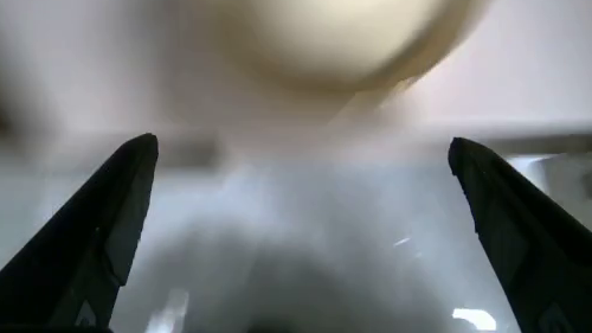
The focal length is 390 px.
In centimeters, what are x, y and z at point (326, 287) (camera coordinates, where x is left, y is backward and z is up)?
(-4.7, -61.2, -18.9)

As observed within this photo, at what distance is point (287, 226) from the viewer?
24.38 inches

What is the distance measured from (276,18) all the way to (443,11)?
0.319ft

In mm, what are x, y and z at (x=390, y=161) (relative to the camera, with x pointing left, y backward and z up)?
(-116, -486, 6)

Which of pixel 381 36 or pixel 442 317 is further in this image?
pixel 442 317

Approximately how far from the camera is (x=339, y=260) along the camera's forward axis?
1.987 ft

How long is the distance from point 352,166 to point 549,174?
0.219 metres

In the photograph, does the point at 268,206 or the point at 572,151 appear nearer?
the point at 572,151

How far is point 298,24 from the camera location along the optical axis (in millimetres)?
234

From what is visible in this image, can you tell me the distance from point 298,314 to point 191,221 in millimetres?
234

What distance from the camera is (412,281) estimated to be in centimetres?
58.5

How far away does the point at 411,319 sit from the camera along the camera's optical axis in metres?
0.588

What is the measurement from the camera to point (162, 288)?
0.665 metres

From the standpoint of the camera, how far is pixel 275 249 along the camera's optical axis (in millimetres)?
625

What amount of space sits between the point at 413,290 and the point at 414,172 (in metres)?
0.201

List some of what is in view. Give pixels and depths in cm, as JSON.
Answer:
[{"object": "dish", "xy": [345, 10], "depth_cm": 22.9}]

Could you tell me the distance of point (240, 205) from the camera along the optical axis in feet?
2.077

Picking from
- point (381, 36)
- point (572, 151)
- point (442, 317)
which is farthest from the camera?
point (442, 317)
